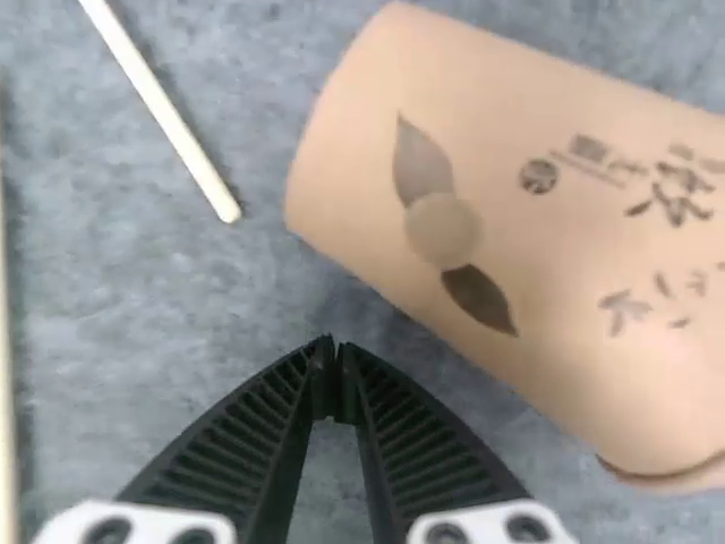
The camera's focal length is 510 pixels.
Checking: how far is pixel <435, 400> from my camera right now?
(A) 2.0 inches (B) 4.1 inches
B
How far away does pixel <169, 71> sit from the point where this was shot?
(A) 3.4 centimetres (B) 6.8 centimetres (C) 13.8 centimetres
C
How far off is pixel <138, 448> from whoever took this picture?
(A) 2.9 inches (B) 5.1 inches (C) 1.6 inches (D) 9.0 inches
B
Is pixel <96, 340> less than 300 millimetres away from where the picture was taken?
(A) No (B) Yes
B
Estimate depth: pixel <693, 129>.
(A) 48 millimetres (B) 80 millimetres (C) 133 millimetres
B
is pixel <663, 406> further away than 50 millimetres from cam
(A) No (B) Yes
B
